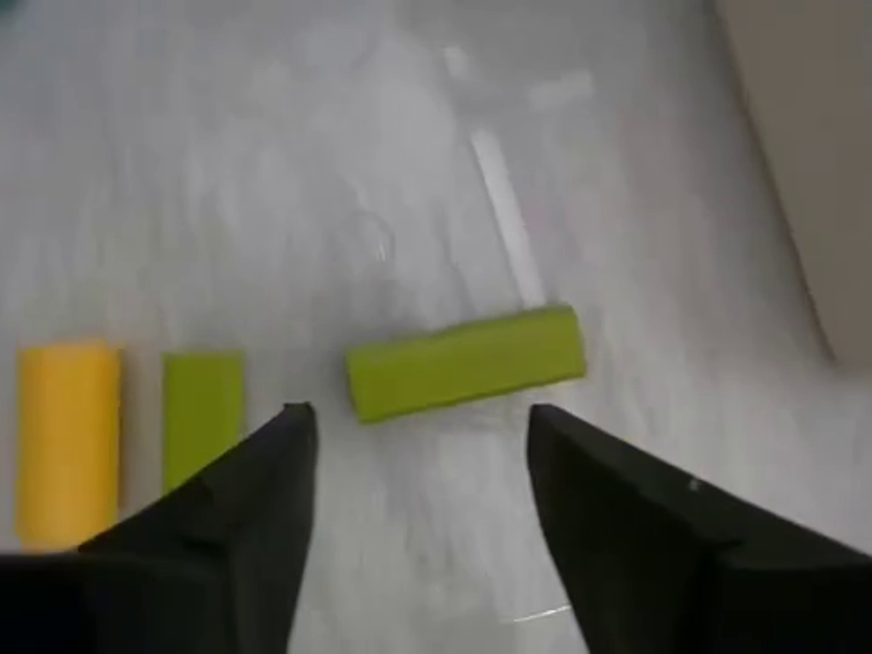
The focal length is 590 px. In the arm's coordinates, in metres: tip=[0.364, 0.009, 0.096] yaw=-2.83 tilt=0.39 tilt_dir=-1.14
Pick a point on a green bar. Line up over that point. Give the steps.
Green bar: pixel (464, 364)
Going straight down, the gripper lands at: (411, 390)
Gap right in the image: about 0.018 m
Gap up in the image: about 0.009 m
Image right, in the arm's axes = (cos(yaw), sin(yaw)) = (cos(-2.83), sin(-2.83)) = (-0.952, -0.307)
Image up, in the arm's axes = (-sin(yaw), cos(yaw)) = (0.307, -0.952)
Move = gap right * image right + gap up * image up = 0.018 * (-0.952, -0.307) + 0.009 * (0.307, -0.952) = (-0.014, -0.014) m
Target = tip + move = (0.364, 0.009) + (-0.014, -0.014) = (0.350, -0.005) m
Distance to move = sqrt((-0.014)^2 + (-0.014)^2) = 0.01980 m
Lined up before moving (within 0.02 m)? 0.01980 < 0.02, so yes
